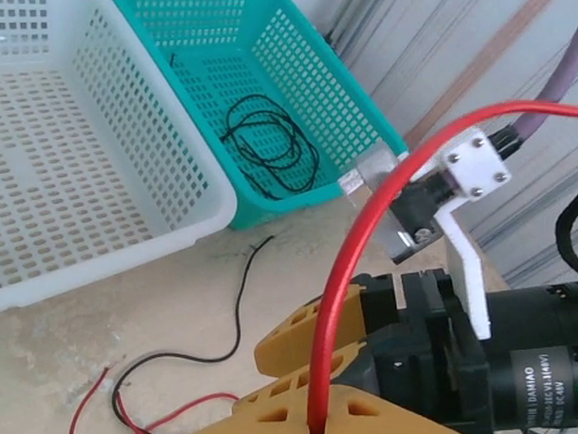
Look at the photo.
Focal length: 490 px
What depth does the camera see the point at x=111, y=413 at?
41.4 centimetres
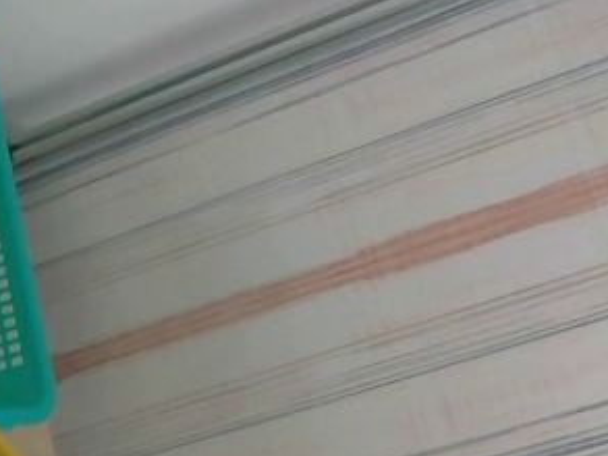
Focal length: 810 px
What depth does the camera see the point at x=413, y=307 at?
78.7 centimetres
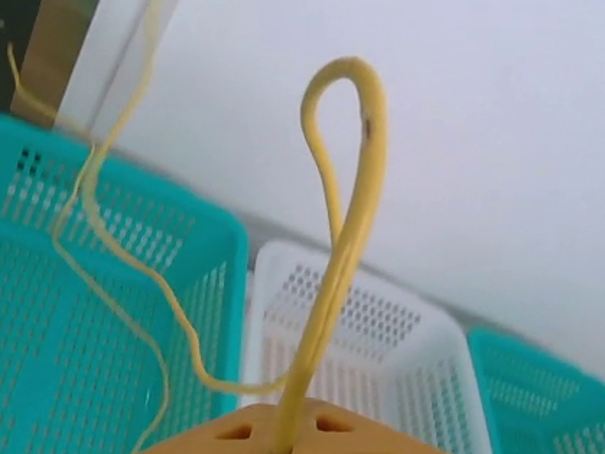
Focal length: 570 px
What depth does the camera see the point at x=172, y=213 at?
52.6 centimetres
